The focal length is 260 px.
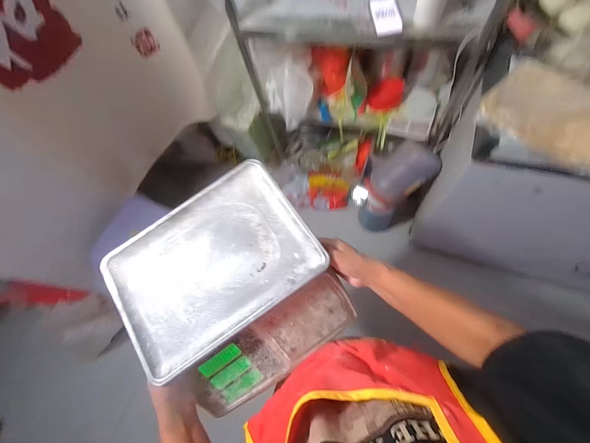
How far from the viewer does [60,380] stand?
1159 millimetres

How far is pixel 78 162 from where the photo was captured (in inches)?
45.70

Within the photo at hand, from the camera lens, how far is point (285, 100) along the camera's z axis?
102.2 centimetres

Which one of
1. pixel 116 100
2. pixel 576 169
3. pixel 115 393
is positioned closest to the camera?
pixel 576 169

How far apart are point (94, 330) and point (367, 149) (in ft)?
4.939

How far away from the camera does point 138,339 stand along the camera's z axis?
418 mm

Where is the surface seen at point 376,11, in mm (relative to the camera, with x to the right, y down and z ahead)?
(230, -592, 741)

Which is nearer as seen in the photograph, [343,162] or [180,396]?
[180,396]

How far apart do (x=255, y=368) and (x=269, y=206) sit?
11.12 inches

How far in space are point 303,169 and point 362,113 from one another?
42.2 centimetres

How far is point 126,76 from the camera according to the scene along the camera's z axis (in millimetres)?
967

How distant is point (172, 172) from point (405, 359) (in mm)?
1553

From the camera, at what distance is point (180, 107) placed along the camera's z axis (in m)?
1.135

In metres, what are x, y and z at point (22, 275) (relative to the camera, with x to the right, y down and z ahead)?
(-1.266, 0.252, 1.219)

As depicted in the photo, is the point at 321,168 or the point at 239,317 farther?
the point at 321,168

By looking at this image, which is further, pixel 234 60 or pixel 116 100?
pixel 234 60

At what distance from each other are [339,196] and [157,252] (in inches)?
41.83

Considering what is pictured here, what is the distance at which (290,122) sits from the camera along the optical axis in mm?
1040

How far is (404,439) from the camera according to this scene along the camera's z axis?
0.195 meters

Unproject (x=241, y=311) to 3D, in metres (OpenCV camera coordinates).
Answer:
(-0.087, 0.145, 0.426)

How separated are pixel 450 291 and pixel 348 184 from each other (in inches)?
28.37

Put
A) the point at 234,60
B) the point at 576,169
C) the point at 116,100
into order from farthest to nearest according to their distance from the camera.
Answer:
the point at 234,60 → the point at 116,100 → the point at 576,169

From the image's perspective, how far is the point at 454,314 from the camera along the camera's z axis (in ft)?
1.157
